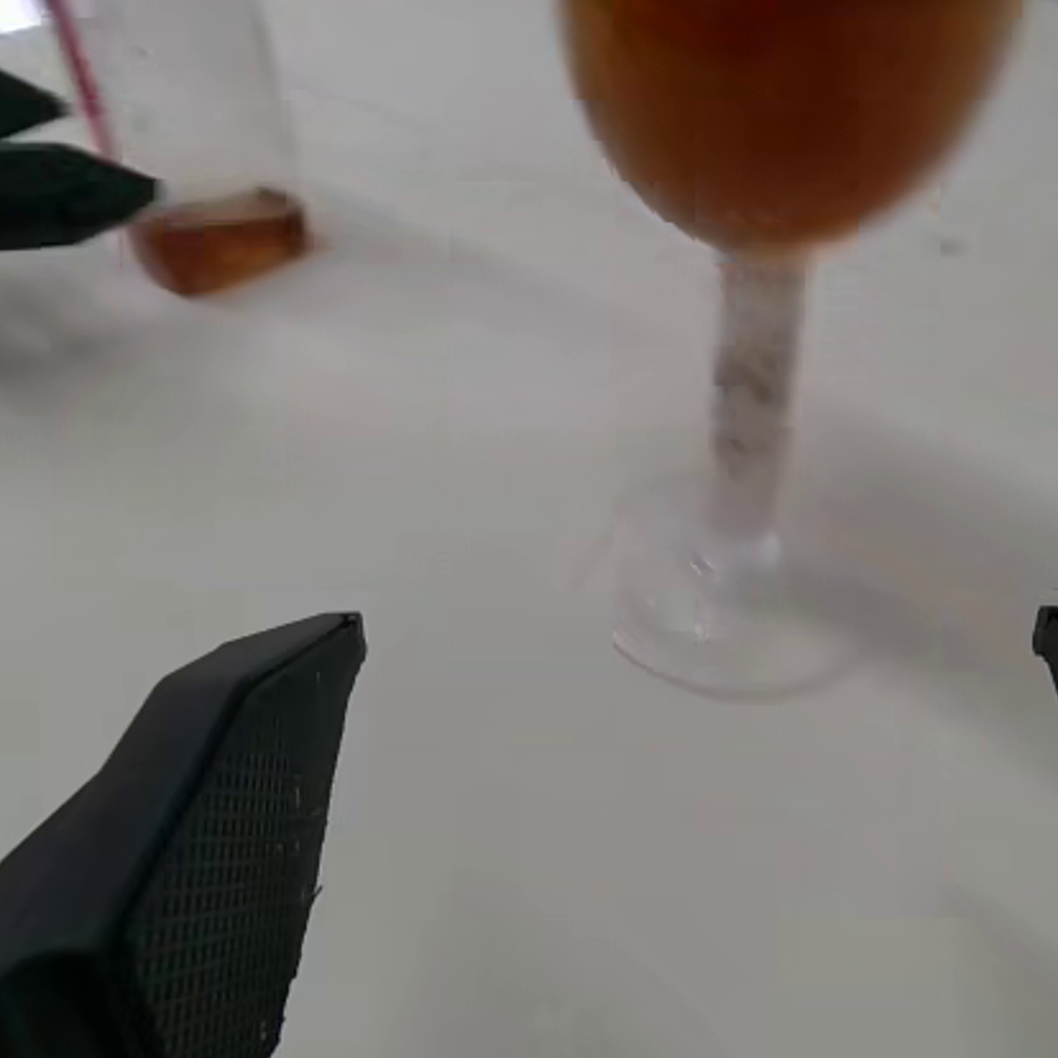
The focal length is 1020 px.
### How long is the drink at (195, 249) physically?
57 mm

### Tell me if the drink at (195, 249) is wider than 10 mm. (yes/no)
Yes

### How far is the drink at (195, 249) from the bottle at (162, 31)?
66 mm

